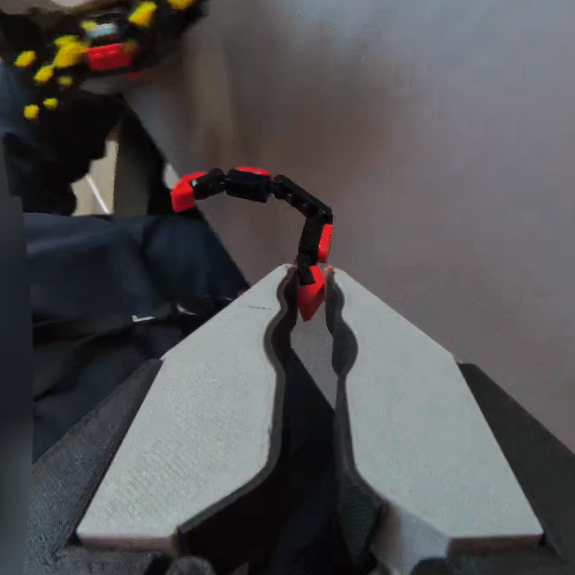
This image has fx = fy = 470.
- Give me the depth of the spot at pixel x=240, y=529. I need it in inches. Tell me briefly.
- 2.6 inches or so.
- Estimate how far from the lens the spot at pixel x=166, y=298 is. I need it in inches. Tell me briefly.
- It's 16.5 inches away.
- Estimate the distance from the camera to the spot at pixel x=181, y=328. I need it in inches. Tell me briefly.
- Looks like 15.5 inches.
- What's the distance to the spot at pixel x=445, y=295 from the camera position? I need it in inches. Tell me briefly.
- 7.8 inches.
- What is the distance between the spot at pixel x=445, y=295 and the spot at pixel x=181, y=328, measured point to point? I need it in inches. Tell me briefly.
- They're about 10.0 inches apart.
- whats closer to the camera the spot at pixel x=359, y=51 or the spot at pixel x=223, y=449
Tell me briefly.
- The spot at pixel x=223, y=449, I think.
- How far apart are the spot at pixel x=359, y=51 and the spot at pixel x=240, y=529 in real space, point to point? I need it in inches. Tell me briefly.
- The distance is about 8.0 inches.
